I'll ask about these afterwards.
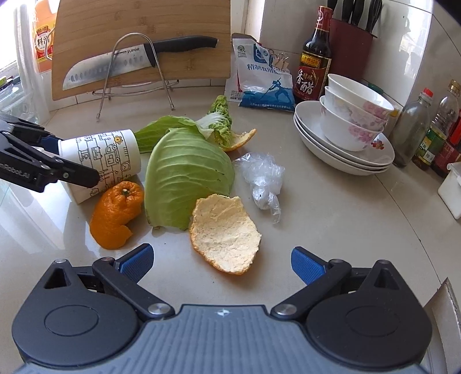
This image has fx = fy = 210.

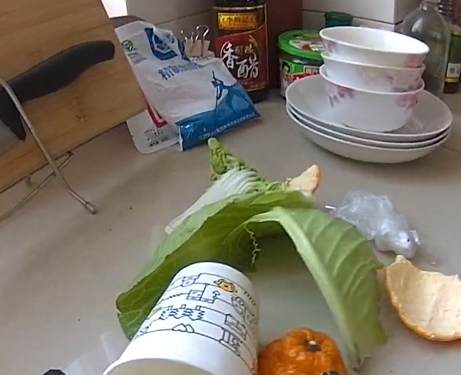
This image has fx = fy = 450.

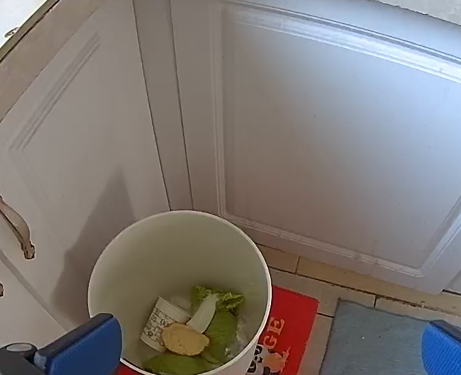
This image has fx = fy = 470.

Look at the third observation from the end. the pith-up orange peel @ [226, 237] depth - 19.0 cm
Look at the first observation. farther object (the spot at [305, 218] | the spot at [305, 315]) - the spot at [305, 218]
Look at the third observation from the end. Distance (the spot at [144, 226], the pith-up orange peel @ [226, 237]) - 8.0 cm
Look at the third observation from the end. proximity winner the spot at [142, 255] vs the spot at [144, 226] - the spot at [142, 255]
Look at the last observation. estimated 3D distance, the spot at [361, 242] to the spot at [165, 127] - 44.2 cm
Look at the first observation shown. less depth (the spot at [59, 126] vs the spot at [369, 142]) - the spot at [369, 142]
